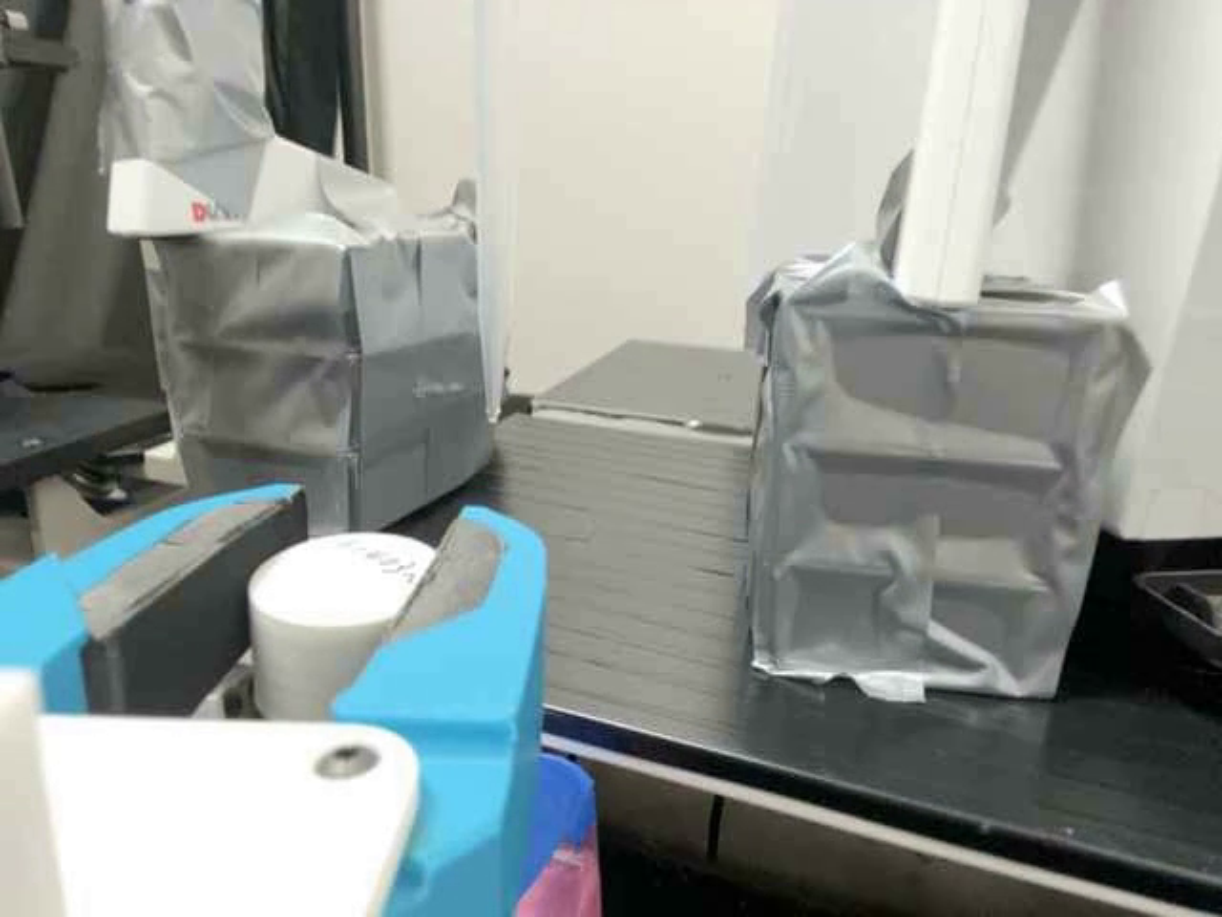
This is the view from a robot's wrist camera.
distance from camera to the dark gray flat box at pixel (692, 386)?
59.8 cm.
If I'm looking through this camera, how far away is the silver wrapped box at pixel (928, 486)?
22.7 cm.
